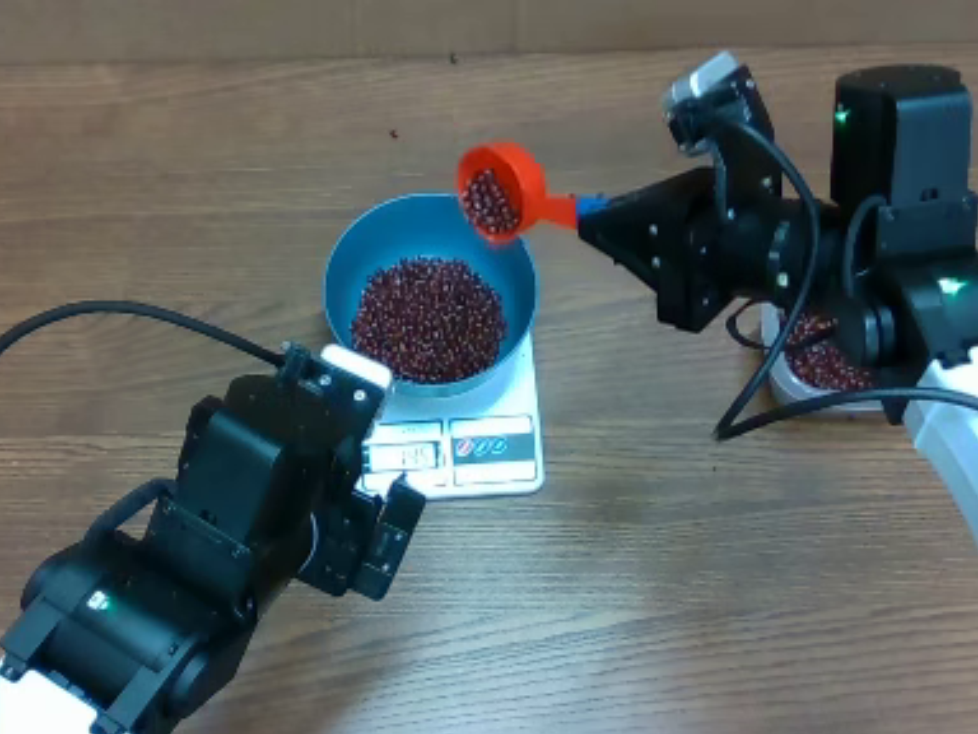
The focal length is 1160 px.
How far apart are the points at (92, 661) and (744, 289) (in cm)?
40.0
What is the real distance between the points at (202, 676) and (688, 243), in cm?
34.2
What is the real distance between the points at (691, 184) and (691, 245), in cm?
6.1
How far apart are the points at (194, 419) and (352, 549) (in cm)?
11.7
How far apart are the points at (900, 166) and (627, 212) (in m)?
0.175
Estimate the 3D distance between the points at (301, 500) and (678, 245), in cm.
25.5
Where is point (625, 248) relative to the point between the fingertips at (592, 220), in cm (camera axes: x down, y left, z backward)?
2.1, -1.7, 1.8
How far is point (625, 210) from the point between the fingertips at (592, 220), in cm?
4.0
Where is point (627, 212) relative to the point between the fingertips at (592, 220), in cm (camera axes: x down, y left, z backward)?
0.3, -1.5, 3.9
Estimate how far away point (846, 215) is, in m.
0.608
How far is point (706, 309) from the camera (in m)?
0.658
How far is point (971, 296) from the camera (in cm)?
52.0
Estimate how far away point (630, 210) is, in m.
0.682
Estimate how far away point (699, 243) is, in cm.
63.0
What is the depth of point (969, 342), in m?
0.506
